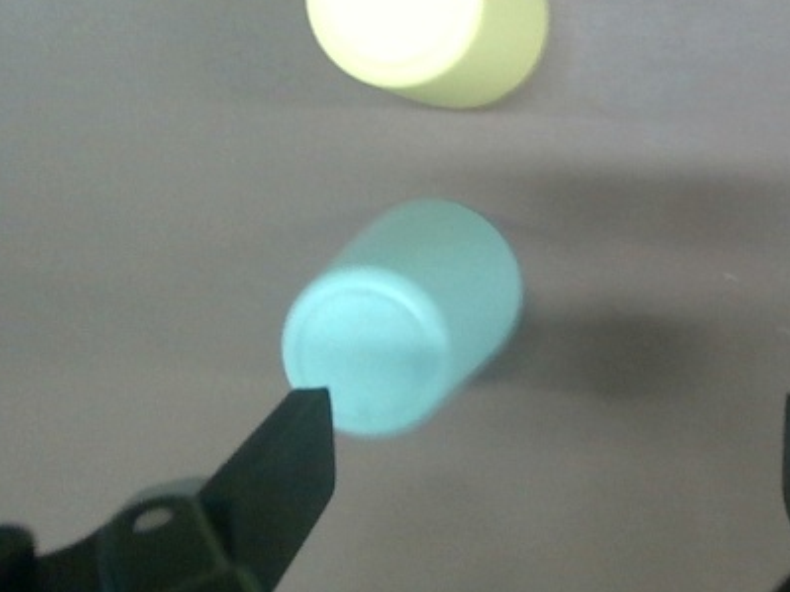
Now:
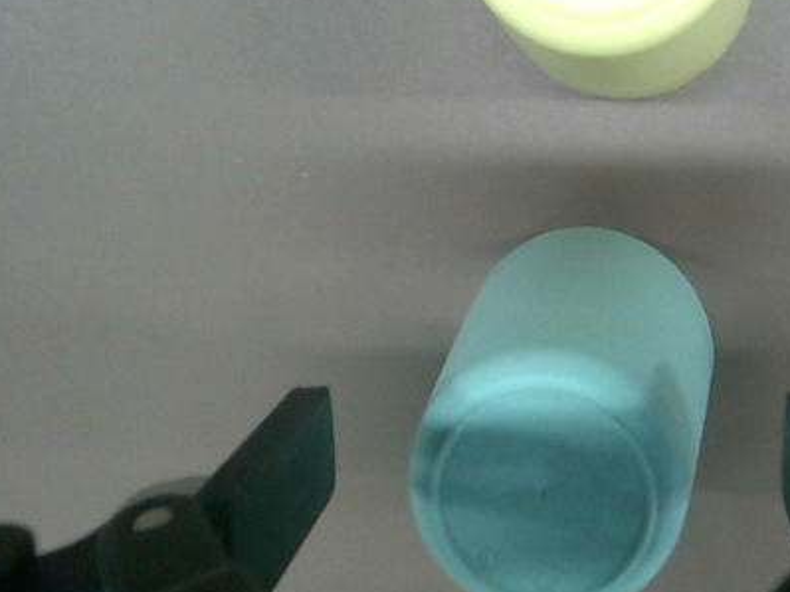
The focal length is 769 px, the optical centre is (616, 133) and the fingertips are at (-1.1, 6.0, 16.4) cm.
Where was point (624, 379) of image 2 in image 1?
[414, 288]
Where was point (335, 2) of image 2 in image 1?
[254, 38]
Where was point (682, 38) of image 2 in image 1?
[452, 76]
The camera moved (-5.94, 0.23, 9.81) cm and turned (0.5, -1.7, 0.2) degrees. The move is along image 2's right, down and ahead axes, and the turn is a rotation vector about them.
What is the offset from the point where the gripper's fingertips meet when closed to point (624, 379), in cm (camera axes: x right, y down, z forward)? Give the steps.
In image 1: (414, 288)
Lens distortion: small
Without the rotation = (414, 288) rotated by (-0.5, 1.7, -0.2) degrees = (438, 294)
Disparity in x = 438 - 624 = -186 px
Pixels from centre = 438 - 616 = -178 px
Depth = (focal length * move right - pixels from centre * move ahead) / disparity = (769 * (-5.94) - (-178) * 9.81) / (-186) = (-4567.86 - (-1746.18)) / (-186) = -2821.68 / (-186) = 15.2 cm
Right of the camera = (x - centre x) * depth / focal length = (624 - 616) * 15.2 / 769 = 0.2 cm
Down from the camera = (y - centre y) * depth / focal length = (379 - 133) * 15.2 / 769 = 4.9 cm
Offset = (right, down, depth) - fingertips = (0.2, 4.9, 15.2) - (-1.1, 6.0, 16.4) = (1.3, -1.1, -1.2) cm
If I closed now, would that point be between the fingertips? maybe
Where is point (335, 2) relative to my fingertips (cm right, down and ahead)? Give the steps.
In image 1: (254, 38)
Lens distortion: too large to triangulate
Depth by eye ~ 22.9 cm
Right of the camera = (x - centre x) * depth / focal length = (335 - 616) * 22.9 / 769 = -8.4 cm
Down from the camera = (y - centre y) * depth / focal length = (2 - 133) * 22.9 / 769 = -3.9 cm
Offset = (right, down, depth) - fingertips = (-8.4, -3.9, 22.9) - (-1.1, 6.0, 16.4) = (-7.3, -9.9, 6.5) cm
If I closed now, would that point be between the fingertips? no
